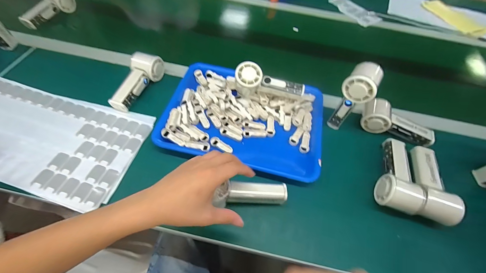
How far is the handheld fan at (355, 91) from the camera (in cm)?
44.7
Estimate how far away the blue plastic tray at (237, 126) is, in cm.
47.8
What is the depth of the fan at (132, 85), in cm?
49.7
